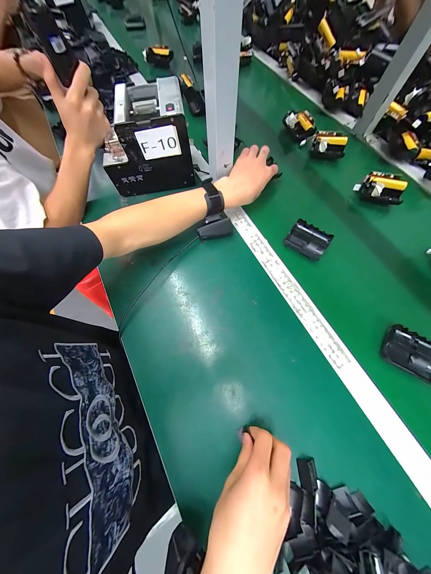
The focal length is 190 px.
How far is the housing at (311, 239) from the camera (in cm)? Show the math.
Endpoints: (290, 230), (326, 249)
Actual size ≈ 8.4 cm
Size in pixels = √((326 - 290)² + (249 - 230)²) = 41 px
Distance from the camera = focal length × actual size / size in pixels = 190 × 8.4 / 41 = 38.9 cm
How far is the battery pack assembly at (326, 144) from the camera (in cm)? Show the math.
Endpoints: (311, 145), (346, 145)
Actual size ≈ 9.0 cm
Size in pixels = 346 - 311 = 35 px
Distance from the camera = focal length × actual size / size in pixels = 190 × 9.0 / 35 = 48.9 cm
